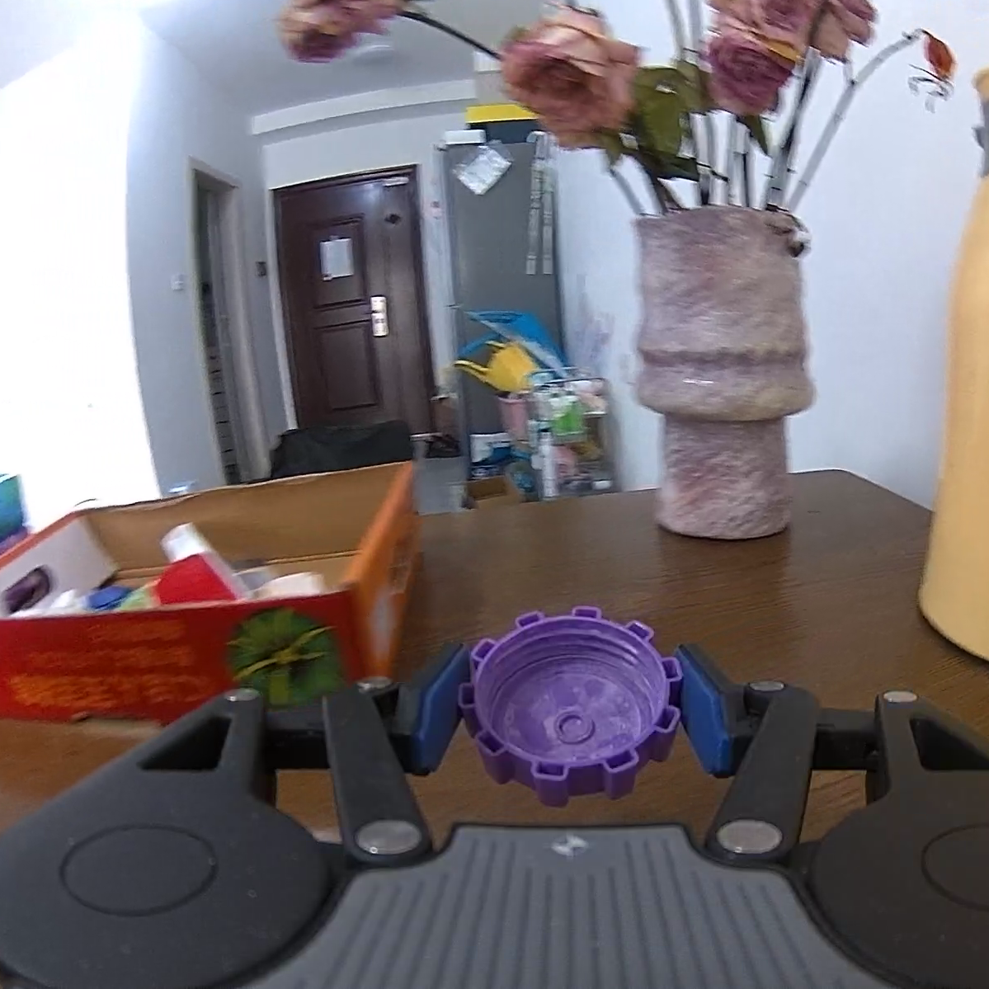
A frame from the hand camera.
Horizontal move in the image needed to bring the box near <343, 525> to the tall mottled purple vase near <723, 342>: right.
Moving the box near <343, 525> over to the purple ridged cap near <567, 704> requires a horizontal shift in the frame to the right.
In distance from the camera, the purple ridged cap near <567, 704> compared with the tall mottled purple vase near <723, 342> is closer.
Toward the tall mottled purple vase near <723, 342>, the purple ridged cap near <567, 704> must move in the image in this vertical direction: up.
